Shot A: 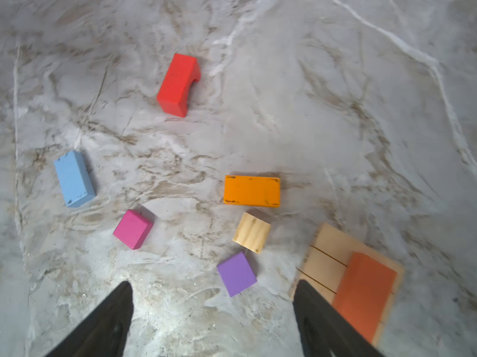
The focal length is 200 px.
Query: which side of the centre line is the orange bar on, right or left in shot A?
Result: right
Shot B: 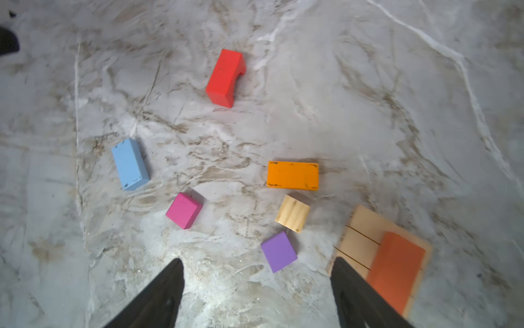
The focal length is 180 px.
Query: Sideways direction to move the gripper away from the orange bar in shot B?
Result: left
